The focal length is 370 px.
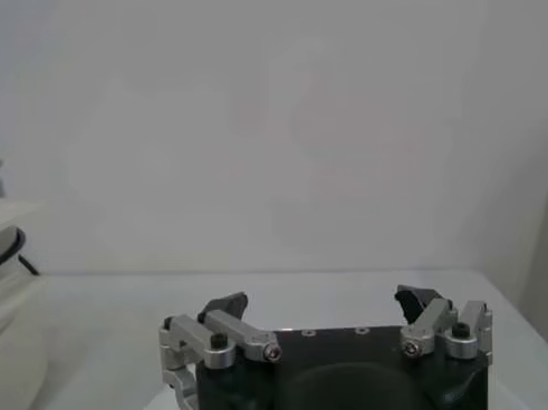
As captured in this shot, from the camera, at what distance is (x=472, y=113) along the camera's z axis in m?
0.48

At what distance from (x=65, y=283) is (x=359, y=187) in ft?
1.62

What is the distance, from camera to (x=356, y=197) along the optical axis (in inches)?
21.44

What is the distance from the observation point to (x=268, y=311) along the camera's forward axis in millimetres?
486

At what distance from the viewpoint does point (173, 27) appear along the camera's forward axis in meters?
0.50

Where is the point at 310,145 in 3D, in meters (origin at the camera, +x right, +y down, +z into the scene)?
(0.054, -0.085, 0.528)

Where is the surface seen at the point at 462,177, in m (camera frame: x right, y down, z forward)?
(0.275, -0.040, 0.514)

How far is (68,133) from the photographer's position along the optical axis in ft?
1.86

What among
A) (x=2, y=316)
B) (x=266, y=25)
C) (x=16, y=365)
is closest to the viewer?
(x=2, y=316)

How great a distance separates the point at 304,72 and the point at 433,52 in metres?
0.17

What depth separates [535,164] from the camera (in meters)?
0.49

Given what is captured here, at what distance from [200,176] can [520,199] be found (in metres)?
0.48

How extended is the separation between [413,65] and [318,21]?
0.449ft

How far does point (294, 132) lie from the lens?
1.722 feet

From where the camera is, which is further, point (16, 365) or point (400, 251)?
point (400, 251)

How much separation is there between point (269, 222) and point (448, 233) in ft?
0.91

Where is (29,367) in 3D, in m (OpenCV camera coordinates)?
(-0.222, 0.148, 0.349)

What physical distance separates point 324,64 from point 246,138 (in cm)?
14.9

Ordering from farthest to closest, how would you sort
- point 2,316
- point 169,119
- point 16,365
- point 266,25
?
point 169,119 > point 266,25 > point 16,365 > point 2,316

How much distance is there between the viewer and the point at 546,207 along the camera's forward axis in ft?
1.67

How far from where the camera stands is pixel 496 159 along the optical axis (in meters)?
0.50

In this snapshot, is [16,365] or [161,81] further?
[161,81]

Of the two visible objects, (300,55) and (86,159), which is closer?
(300,55)
